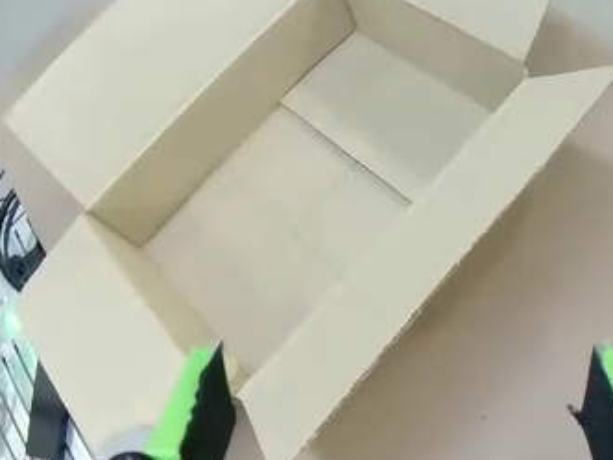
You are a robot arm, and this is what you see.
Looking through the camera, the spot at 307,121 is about 0.695 meters away.
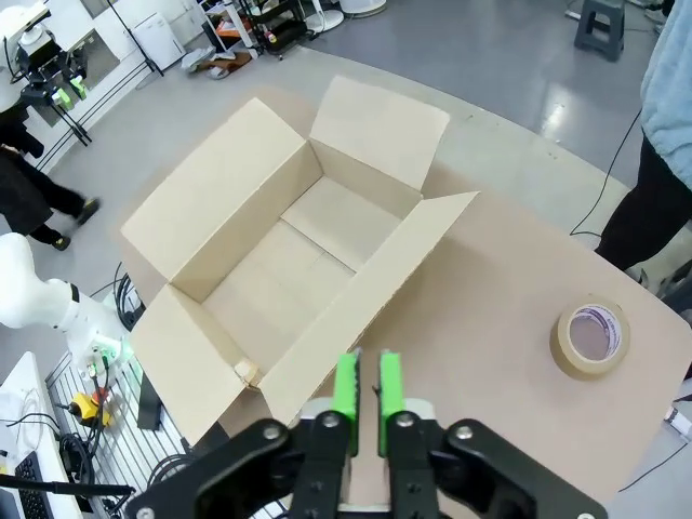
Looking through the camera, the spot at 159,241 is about 0.591 meters away.
